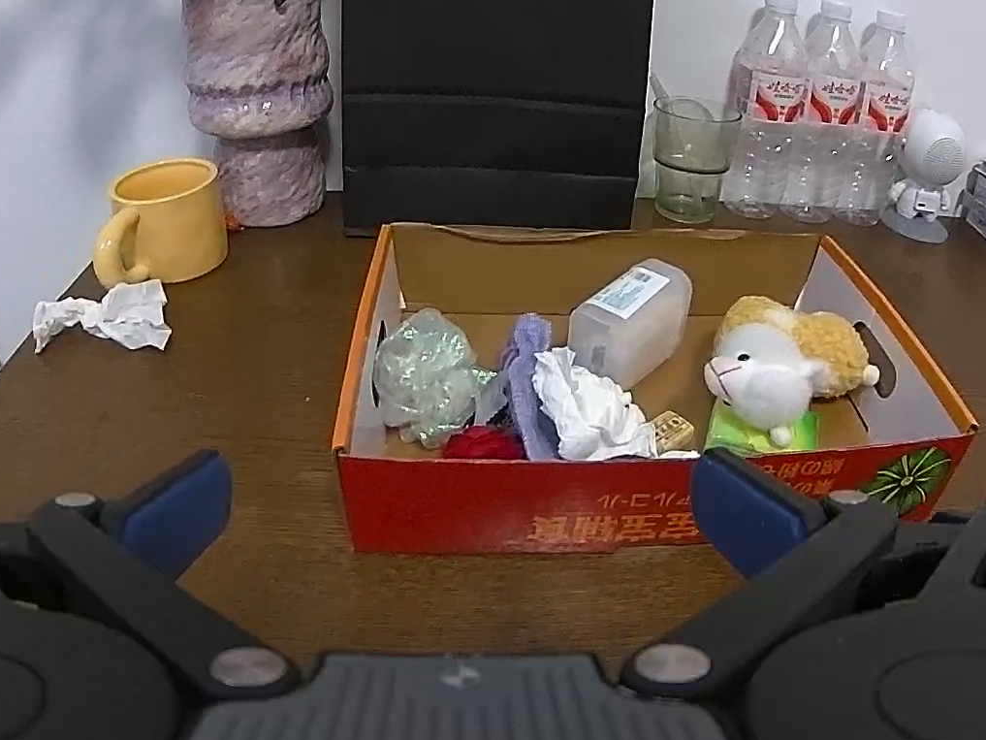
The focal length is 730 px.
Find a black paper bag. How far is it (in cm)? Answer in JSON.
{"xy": [496, 46], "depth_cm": 56.5}
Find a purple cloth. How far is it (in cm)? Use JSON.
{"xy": [525, 366], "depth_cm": 40.4}
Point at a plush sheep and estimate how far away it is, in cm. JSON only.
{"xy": [778, 370], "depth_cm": 36.4}
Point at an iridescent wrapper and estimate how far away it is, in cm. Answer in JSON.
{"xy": [424, 370], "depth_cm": 38.1}
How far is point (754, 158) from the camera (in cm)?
65.8
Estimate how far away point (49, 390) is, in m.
0.441
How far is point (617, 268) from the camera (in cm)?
50.7
